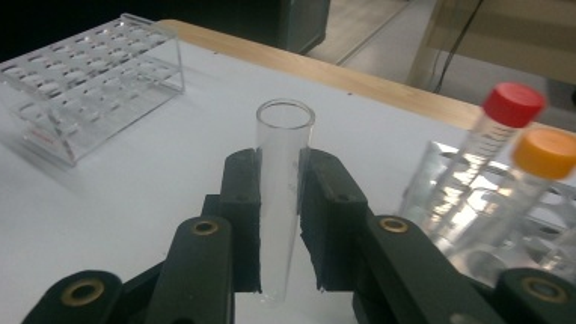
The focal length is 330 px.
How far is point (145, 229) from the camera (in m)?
0.248
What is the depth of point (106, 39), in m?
0.324
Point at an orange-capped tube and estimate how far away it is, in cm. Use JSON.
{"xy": [539, 162], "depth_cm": 12.5}
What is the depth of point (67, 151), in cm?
28.3
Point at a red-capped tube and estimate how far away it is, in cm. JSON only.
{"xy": [501, 128], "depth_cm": 14.5}
